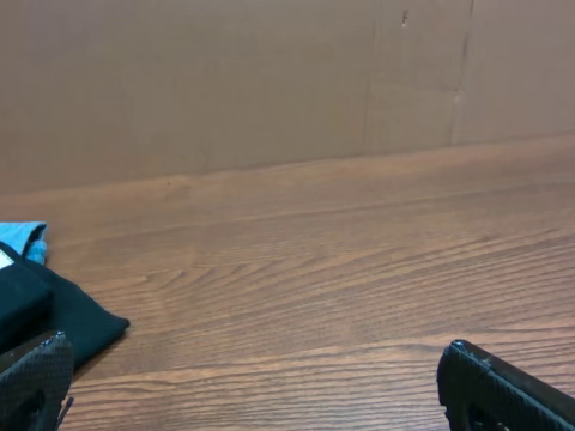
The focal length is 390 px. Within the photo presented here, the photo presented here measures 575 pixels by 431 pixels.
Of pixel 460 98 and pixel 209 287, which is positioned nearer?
pixel 209 287

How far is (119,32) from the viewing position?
496mm

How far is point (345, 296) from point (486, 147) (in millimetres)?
437

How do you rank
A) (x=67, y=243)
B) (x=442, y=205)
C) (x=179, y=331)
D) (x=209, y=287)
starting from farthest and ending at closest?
(x=442, y=205), (x=67, y=243), (x=209, y=287), (x=179, y=331)

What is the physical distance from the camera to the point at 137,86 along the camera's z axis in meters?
0.531

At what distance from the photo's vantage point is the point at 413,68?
0.590 m

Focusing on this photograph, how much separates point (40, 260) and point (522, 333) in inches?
17.87

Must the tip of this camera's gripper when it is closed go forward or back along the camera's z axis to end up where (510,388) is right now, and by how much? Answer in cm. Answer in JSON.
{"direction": "back", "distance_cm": 2.2}

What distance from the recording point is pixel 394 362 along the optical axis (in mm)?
292

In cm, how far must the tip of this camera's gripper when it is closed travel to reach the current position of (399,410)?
20.6

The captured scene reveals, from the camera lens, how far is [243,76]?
1.810 ft

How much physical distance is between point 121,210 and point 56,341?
465mm

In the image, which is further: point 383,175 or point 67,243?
point 383,175

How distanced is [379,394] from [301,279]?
5.27 inches

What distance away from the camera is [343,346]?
1.005 ft

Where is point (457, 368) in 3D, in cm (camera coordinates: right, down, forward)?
(3.9, 3.5, 9.1)

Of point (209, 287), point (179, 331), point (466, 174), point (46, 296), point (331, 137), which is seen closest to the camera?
point (46, 296)

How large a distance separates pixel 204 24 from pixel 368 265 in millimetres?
378

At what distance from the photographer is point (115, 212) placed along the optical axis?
51.0 cm

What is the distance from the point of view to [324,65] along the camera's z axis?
0.565 m

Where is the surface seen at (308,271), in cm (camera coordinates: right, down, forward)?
(2.0, 5.5, 38.9)

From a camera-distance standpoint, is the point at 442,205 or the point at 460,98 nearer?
the point at 442,205

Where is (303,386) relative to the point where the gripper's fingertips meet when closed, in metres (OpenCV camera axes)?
(0.019, 0.087, 0.181)

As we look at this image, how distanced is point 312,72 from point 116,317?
42.3 centimetres

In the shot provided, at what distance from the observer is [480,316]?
0.330 meters

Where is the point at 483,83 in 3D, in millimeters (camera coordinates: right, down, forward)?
(301, -204, 620)

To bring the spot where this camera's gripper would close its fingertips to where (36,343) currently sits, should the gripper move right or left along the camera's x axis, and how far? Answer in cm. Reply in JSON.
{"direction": "left", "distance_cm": 4.6}
